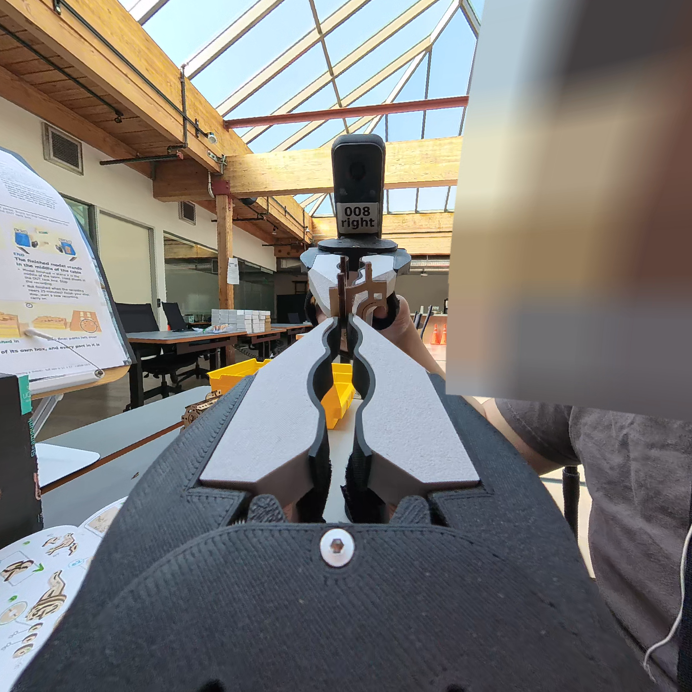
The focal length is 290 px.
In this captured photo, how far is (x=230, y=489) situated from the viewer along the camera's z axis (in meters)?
0.06

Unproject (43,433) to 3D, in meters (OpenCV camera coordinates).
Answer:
(-2.162, 0.624, 2.072)

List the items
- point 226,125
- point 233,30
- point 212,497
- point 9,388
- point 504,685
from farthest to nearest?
point 226,125, point 233,30, point 9,388, point 212,497, point 504,685

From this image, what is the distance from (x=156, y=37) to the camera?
11.419 feet

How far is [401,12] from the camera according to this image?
443.8 cm

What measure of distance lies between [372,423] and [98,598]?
61mm

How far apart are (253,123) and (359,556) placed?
226.74 inches

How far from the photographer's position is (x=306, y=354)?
10.6 cm

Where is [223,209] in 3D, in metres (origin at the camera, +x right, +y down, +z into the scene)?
(-1.995, -2.236, 4.747)

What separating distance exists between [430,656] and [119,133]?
5.91 meters

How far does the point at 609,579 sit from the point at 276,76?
253.57 inches

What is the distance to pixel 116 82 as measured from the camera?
2.90 meters

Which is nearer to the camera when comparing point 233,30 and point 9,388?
point 9,388

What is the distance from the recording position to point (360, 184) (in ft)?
0.84

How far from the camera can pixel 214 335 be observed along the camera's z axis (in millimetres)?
2636

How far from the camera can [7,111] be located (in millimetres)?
3089

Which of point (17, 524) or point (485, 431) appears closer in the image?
point (485, 431)

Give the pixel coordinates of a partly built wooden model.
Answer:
[198, 408]

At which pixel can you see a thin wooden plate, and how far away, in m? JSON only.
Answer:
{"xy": [340, 296], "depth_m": 0.149}
